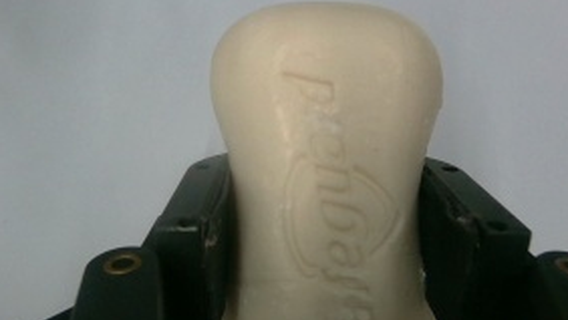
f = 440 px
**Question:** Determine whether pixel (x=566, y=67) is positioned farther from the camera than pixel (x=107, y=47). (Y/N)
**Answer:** Y

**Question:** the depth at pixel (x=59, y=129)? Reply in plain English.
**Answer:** Pixel (x=59, y=129) sits about 23.3 centimetres away.

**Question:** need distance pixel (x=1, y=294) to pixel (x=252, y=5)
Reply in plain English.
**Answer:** Estimated: 20.9 centimetres.

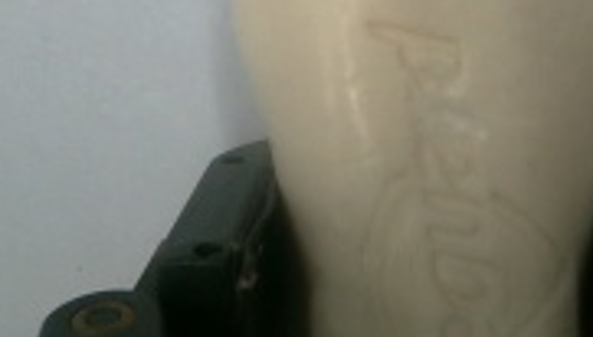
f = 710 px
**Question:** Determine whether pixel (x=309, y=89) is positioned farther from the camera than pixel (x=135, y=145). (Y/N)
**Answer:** N

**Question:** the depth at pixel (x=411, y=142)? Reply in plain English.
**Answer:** Pixel (x=411, y=142) sits about 6.8 centimetres away.

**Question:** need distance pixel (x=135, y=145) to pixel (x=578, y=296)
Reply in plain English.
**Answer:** Estimated: 6.9 centimetres.

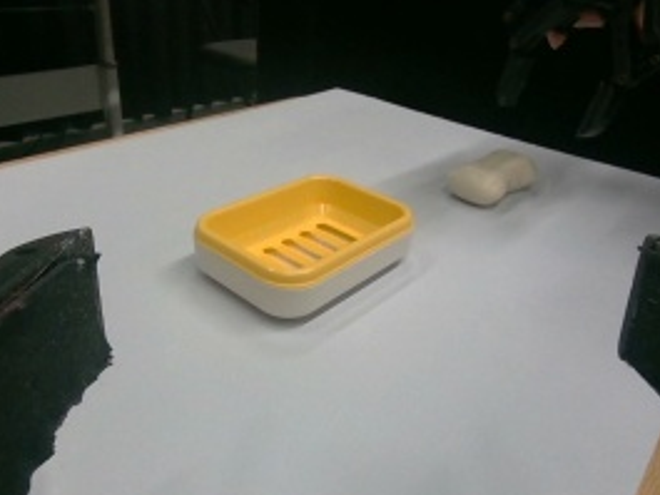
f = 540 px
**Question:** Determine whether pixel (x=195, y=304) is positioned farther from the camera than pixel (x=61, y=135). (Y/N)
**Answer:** N

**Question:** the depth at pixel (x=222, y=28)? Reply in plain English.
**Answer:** Pixel (x=222, y=28) sits about 232.9 centimetres away.

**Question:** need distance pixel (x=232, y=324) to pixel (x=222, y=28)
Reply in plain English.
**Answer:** Estimated: 229.8 centimetres.

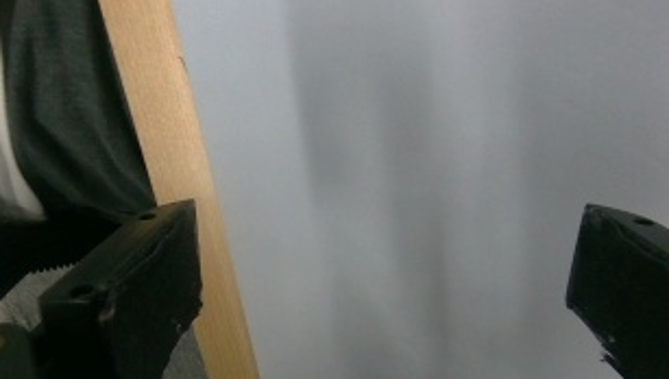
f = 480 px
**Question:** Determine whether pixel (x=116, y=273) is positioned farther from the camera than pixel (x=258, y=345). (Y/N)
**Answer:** N

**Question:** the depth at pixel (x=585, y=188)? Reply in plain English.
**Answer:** Pixel (x=585, y=188) sits about 15.3 centimetres away.

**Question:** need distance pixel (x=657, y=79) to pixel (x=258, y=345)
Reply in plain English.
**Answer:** Estimated: 16.3 centimetres.

